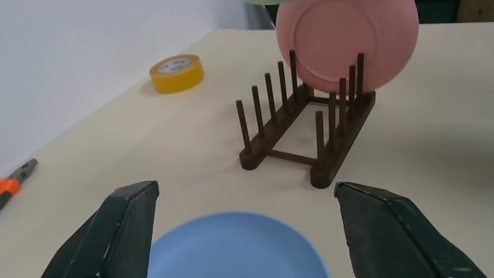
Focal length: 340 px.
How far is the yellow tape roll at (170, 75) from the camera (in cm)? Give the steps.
Actual size ≈ 10.3 cm
Endpoints: (152, 82), (201, 66)
Size in the image = √((201 - 152)² + (82 - 66)²) = 52 px
Depth = focal length × actual size / size in the image = 340 × 10.3 / 52 = 67.3 cm
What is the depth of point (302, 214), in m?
0.351
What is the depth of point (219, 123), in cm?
52.9
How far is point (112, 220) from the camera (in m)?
0.071
